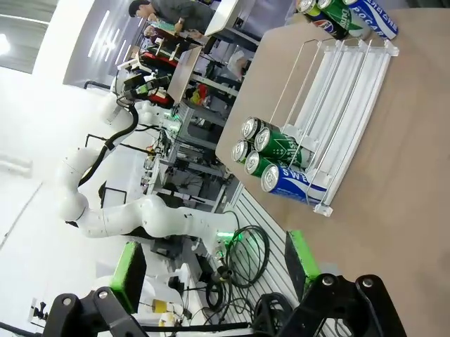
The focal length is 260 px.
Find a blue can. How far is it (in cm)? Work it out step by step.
Position in the image: (282, 182)
Edges: (289, 198), (297, 171)
Span in the image = sqrt((297 - 289)^2 + (198 - 171)^2) = 28 px
True span ≈ 5.1 cm
Distance = focal length * true span / span in the image = 260 * 5.1 / 28 = 47.4 cm
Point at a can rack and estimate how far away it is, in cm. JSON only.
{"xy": [335, 112], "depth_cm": 52.2}
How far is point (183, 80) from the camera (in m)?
2.511
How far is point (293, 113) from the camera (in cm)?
67.4
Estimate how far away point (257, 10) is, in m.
3.770
